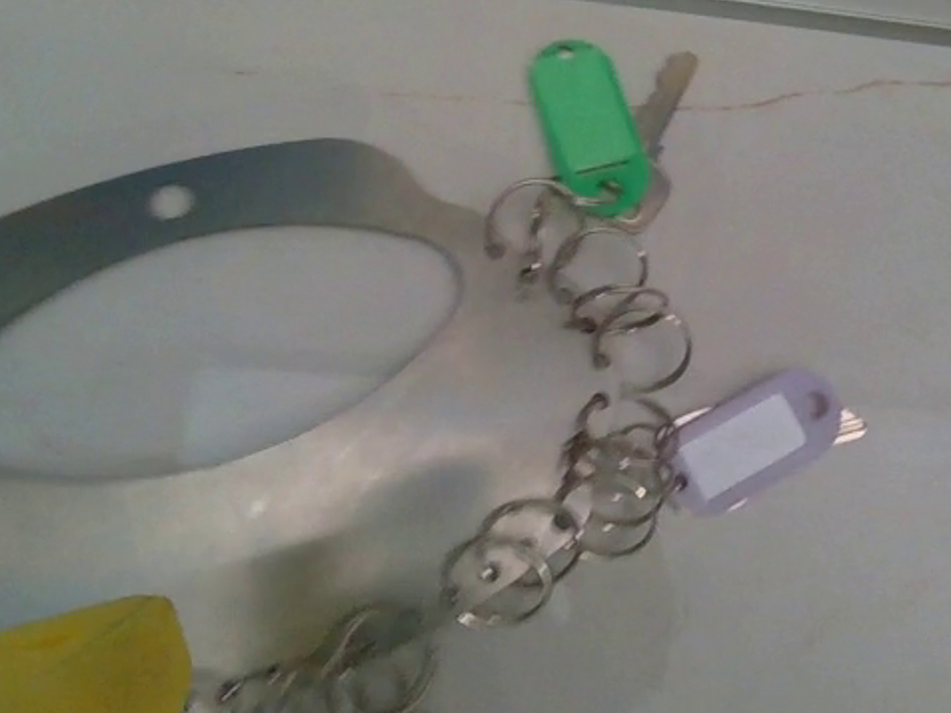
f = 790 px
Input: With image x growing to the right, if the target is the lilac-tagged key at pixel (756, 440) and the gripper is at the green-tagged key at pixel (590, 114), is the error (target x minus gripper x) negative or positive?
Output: Positive.
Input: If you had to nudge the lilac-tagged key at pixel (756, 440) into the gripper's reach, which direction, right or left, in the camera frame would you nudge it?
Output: Left.
